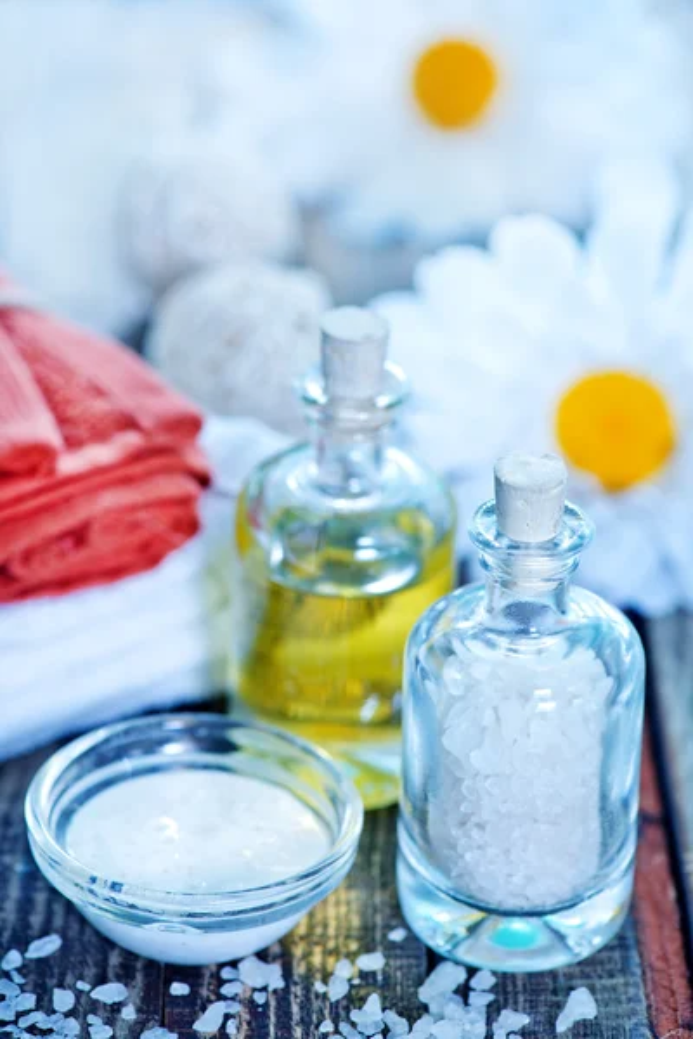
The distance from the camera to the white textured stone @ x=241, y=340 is 29.7 inches.
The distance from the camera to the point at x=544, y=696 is 23.3 inches.
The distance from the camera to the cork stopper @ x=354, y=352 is 24.7 inches.
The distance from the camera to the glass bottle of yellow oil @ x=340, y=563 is 25.7 inches.
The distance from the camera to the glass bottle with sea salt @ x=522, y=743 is 23.3 inches.
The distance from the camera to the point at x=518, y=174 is 35.3 inches.
